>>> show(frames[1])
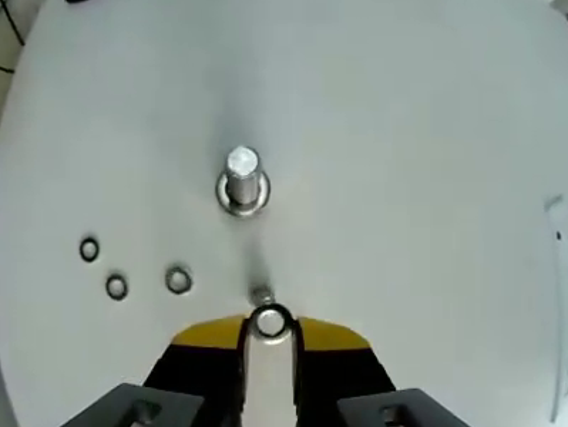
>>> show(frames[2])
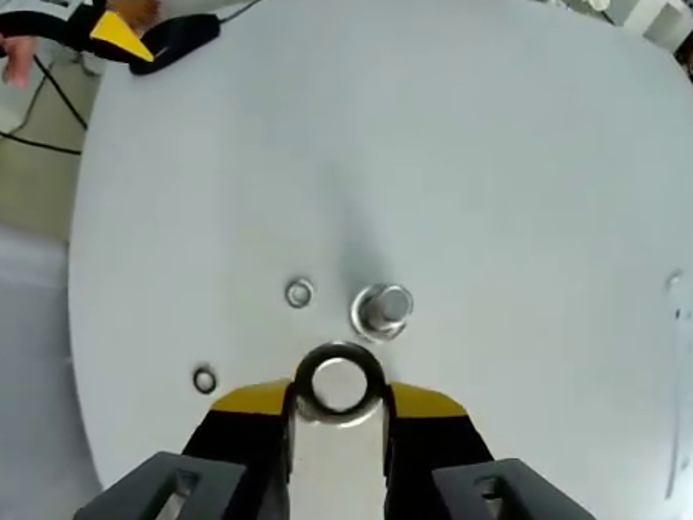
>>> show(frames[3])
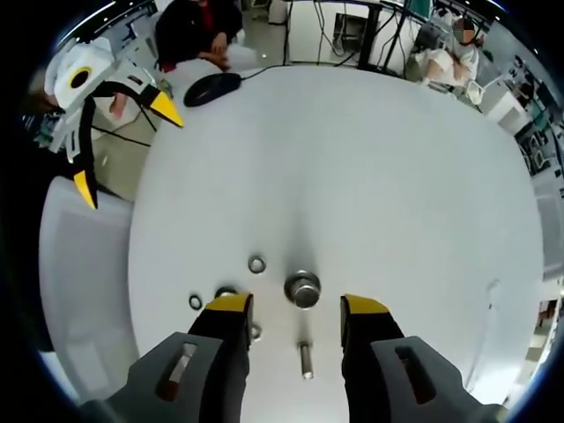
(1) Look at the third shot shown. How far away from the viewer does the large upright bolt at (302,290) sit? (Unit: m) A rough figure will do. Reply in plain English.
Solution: The z-distance from the camera to the large upright bolt at (302,290) is 0.12 m.
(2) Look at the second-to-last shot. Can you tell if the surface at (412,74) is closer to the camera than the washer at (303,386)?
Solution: No.
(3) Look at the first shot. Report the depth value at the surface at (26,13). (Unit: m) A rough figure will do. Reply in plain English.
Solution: The scene depth at the surface at (26,13) is 0.27 m.
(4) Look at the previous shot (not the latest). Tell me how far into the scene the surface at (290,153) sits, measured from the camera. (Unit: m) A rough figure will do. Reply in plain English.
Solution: The distance from the camera to the surface at (290,153) comes out to 0.24 m.
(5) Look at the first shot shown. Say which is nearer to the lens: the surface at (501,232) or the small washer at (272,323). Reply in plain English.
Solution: Depth-wise, of the surface at (501,232) and the small washer at (272,323), the nearer is the small washer at (272,323).
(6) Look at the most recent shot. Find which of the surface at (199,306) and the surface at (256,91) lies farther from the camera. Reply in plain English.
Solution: Comparing the surface at (256,91) and the surface at (199,306), the more distant object is the surface at (256,91).
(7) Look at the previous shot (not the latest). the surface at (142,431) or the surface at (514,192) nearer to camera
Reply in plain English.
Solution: Between the surface at (142,431) and the surface at (514,192), the one closer to the camera is the surface at (142,431).
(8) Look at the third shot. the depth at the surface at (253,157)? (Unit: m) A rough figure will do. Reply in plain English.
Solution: Measured from the camera, the surface at (253,157) is 0.23 m away.
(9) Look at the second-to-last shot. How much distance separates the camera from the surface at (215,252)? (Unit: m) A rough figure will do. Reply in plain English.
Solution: Seen from the camera, the surface at (215,252) lies at a depth of 0.22 m.
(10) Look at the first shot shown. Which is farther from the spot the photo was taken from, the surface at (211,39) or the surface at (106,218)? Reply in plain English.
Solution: Checking the surface at (211,39) against the surface at (106,218), the farther from the camera turns out to be the surface at (211,39).
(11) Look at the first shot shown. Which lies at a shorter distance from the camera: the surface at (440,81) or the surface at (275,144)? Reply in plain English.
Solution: In the depth comparison of the surface at (440,81) and the surface at (275,144), the closer one is the surface at (275,144).
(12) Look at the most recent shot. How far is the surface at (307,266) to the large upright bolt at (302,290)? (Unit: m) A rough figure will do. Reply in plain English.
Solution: The Euclidean distance from the surface at (307,266) to the large upright bolt at (302,290) measures 0.07 m.
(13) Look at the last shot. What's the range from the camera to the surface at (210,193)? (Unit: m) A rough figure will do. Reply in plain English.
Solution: The depth of the surface at (210,193) is 0.22 m.
